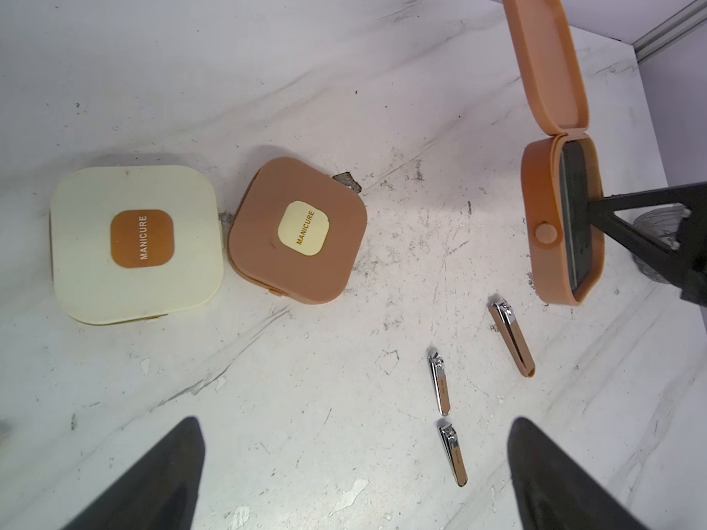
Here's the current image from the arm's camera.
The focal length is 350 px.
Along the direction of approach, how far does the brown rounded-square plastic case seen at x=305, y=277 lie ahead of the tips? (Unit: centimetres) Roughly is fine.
18cm.
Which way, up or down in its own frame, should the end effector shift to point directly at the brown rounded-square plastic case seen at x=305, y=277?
Move down.
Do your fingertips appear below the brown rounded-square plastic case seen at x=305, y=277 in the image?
Yes.
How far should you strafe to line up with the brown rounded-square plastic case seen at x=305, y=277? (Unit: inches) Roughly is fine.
2in to the left or so.
